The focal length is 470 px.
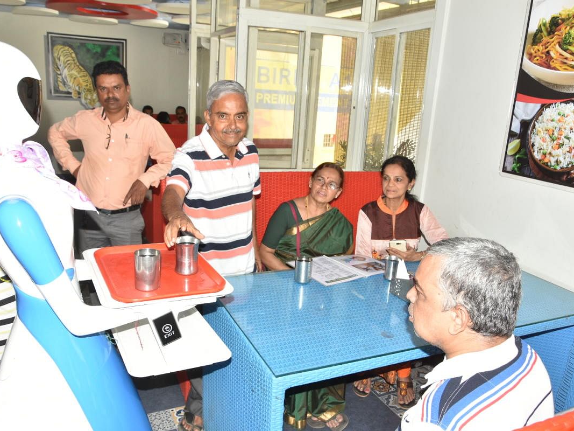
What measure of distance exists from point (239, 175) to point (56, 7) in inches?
305

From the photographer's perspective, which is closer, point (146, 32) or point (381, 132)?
point (381, 132)

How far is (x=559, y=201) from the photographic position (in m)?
2.42

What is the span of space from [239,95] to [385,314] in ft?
3.65

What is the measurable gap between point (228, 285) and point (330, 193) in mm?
1242

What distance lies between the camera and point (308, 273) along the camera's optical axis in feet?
6.88

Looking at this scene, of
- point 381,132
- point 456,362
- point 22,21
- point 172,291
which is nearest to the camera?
point 456,362

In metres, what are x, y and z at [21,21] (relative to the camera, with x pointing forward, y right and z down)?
(9.16, -5.23, -3.81)

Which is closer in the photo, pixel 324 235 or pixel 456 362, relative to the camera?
pixel 456 362

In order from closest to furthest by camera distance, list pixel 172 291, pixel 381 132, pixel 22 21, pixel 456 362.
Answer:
pixel 456 362
pixel 172 291
pixel 381 132
pixel 22 21

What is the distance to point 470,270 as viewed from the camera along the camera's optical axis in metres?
1.12

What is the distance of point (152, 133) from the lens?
9.85 ft

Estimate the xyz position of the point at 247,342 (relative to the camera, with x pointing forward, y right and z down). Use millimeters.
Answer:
(1563, -132, 419)

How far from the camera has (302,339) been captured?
1594mm

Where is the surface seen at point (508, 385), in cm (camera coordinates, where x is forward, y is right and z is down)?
(103, 48, 36)

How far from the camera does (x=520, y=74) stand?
2.57m

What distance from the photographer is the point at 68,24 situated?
31.1 ft

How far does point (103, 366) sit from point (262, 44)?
3.52m

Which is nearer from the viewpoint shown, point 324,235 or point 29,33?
point 324,235

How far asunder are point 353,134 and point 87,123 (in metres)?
2.46

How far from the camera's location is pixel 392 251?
2.63 meters

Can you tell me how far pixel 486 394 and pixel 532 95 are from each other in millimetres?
2004

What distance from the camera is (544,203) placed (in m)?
2.50
